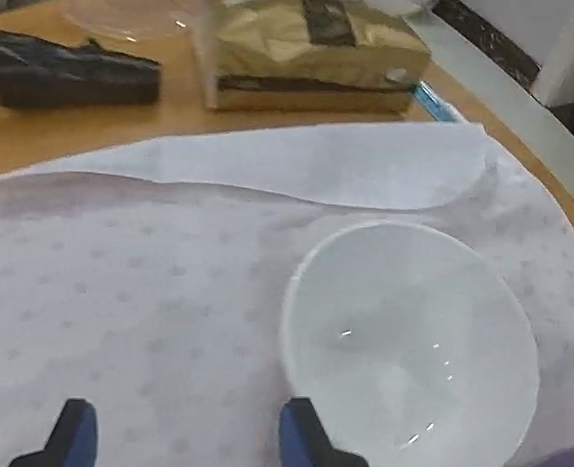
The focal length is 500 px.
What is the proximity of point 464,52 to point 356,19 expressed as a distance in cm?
138.3

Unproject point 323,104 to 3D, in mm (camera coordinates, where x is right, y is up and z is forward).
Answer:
(28, 93, 355)

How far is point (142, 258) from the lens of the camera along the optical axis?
10.20 inches

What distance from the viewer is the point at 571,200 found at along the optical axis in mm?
381

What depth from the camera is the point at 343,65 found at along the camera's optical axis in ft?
1.095

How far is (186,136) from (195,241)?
74mm

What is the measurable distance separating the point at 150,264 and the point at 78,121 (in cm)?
13.2

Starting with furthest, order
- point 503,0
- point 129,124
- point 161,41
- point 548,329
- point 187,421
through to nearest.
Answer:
point 503,0
point 161,41
point 129,124
point 548,329
point 187,421

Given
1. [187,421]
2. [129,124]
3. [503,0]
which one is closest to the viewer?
[187,421]

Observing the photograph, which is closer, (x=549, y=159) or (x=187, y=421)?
(x=187, y=421)

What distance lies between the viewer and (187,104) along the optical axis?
34.6 centimetres

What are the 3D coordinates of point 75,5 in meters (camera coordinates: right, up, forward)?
(-0.188, 0.221, 0.406)

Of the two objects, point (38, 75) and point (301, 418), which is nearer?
point (301, 418)

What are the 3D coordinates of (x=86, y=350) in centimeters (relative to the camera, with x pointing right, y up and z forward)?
(-9.5, -5.6, 22.1)

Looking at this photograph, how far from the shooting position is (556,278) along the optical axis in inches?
12.48

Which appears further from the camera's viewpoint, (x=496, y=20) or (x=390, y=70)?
(x=496, y=20)

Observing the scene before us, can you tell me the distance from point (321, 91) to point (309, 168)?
70 millimetres

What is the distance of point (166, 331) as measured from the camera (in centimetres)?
23.6

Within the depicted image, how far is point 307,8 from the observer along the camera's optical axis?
32.2 centimetres

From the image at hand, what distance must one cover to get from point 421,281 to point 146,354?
0.450 ft

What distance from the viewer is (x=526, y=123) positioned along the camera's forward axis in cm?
134.0

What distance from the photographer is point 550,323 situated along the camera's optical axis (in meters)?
0.293

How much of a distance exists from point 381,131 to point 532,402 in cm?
21.1
